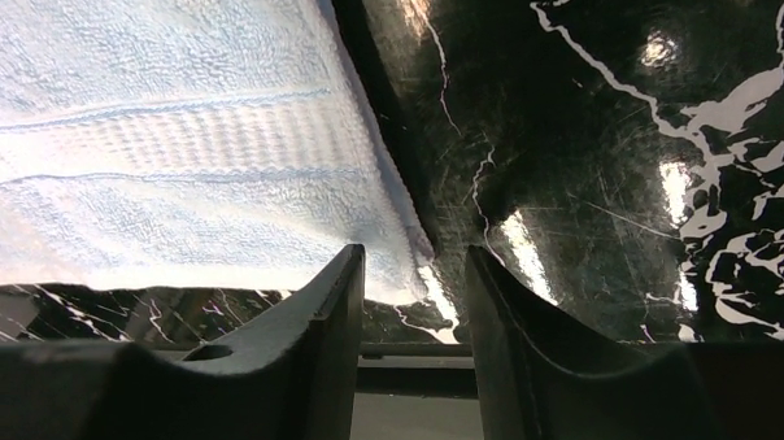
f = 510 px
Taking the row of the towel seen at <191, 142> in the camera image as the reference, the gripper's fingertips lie below it.
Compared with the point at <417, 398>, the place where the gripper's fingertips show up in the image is higher.
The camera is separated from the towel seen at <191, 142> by 0.150 m.
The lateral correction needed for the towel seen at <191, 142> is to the left.
